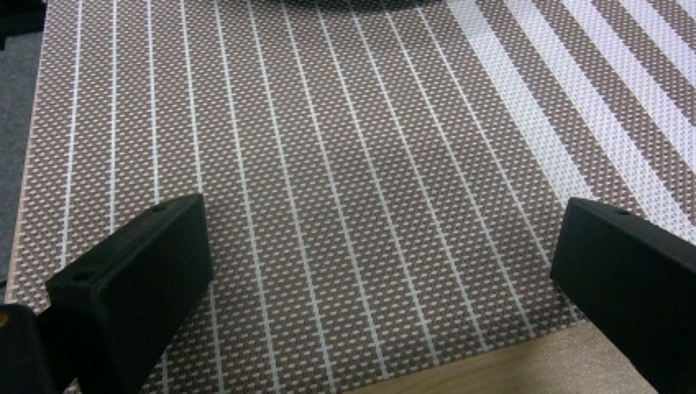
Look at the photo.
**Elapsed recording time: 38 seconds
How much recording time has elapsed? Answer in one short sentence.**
The elapsed recording time is 38 seconds.

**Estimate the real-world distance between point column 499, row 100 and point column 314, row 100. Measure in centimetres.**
6.3

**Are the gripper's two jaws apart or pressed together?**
The two jaws are apart.

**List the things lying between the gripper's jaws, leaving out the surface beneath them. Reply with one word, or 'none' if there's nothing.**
None

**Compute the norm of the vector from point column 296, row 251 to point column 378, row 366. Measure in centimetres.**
3.6

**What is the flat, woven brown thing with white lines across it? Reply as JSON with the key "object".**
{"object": "placemat"}

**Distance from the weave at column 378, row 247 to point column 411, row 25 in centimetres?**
9.0

